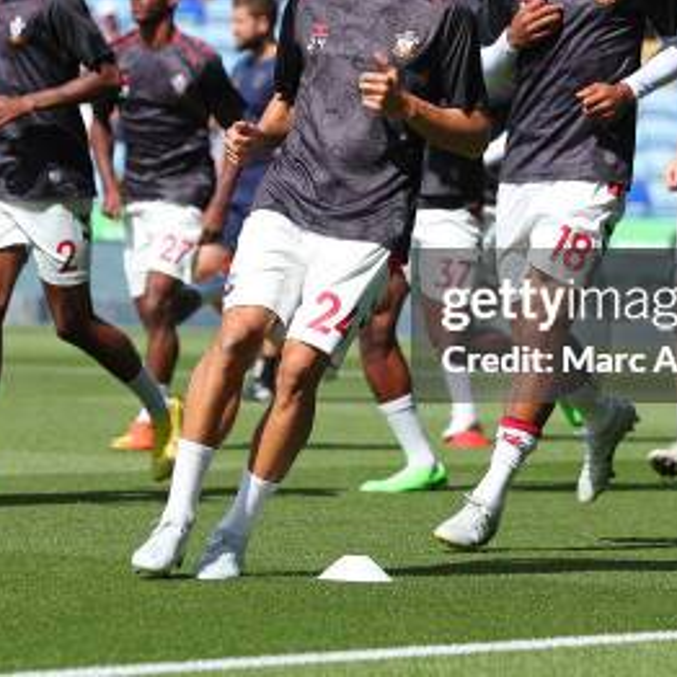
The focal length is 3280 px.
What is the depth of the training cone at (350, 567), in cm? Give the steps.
Endpoints: (317, 575), (390, 575)
Physical size ≈ 22.1 cm
Size in pixels = 390 − 317 = 73 px
Distance from the camera = focal length × physical size ÷ size in pixels = 3280 × 22.1 ÷ 73 = 993.0 cm
